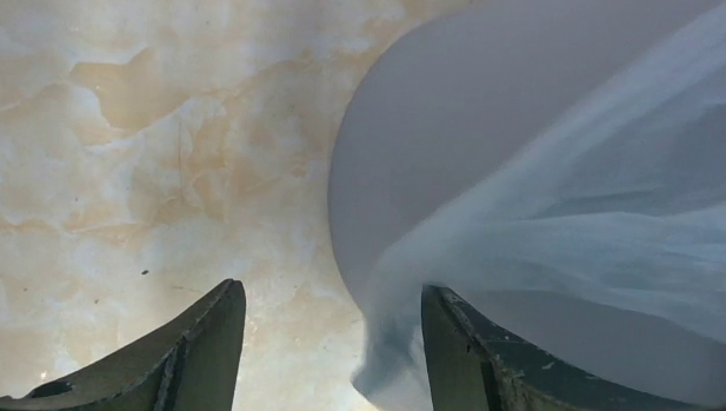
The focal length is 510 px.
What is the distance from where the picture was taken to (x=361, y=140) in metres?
0.230

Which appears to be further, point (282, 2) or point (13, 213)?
point (282, 2)

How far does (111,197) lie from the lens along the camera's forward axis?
188 mm

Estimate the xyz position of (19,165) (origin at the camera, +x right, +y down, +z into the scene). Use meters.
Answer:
(-0.120, -0.014, 0.169)

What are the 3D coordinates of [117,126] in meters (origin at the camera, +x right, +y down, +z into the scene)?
(-0.093, -0.030, 0.187)

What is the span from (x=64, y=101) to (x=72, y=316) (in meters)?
0.080

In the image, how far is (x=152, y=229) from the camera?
0.199m

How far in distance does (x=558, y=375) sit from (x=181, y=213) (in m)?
0.165

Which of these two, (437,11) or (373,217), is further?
(437,11)

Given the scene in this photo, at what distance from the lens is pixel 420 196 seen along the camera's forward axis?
19.5 cm

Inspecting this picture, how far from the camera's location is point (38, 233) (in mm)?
175

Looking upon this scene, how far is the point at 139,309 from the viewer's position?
0.654ft

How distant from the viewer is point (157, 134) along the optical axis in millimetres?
196

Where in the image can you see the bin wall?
[461,141]

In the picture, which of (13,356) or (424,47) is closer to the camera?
(13,356)

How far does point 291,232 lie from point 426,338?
11.4cm

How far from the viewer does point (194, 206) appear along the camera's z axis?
208 mm

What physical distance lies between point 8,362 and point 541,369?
18.4cm
